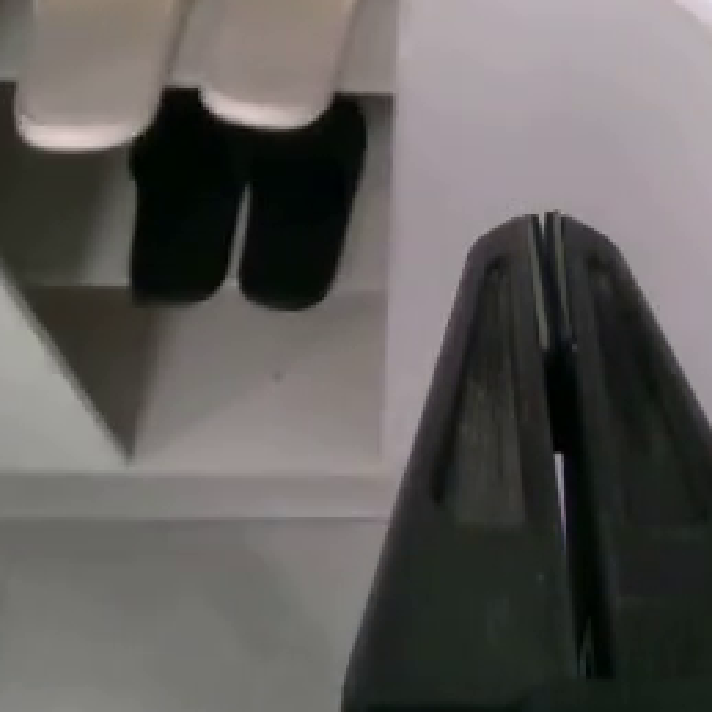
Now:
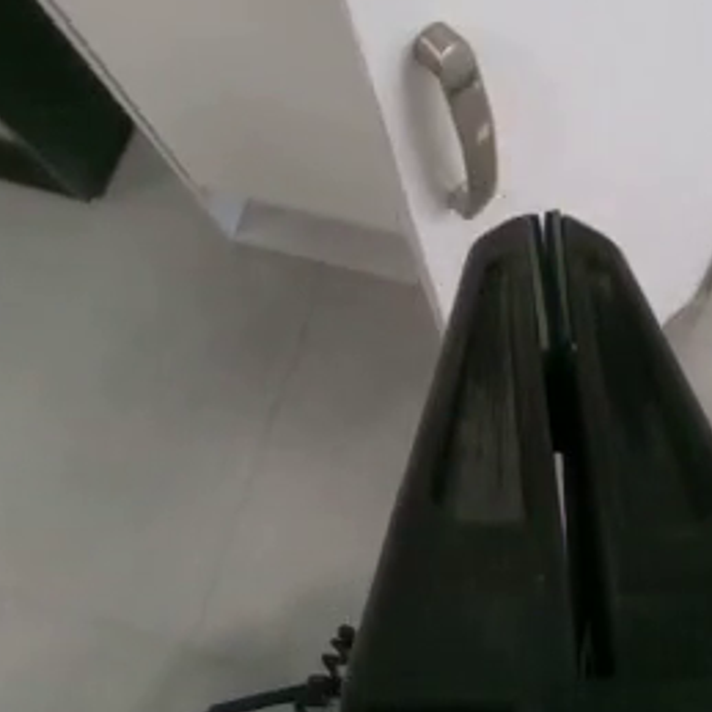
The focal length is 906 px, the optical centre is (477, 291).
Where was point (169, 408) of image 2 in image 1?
out of view
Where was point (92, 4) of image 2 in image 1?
out of view
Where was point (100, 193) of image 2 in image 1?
out of view
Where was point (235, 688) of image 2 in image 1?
out of view
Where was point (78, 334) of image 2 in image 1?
out of view
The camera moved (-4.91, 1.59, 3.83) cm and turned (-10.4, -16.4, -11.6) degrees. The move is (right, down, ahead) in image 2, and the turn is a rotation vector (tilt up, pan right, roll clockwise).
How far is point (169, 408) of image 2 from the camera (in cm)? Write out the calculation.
Same point in image 1: out of view, so can't triangulate
Estimated depth ~ 110.4 cm
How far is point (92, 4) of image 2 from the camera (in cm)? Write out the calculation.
Same point in image 1: out of view, so can't triangulate
Estimated depth ~ 69.2 cm
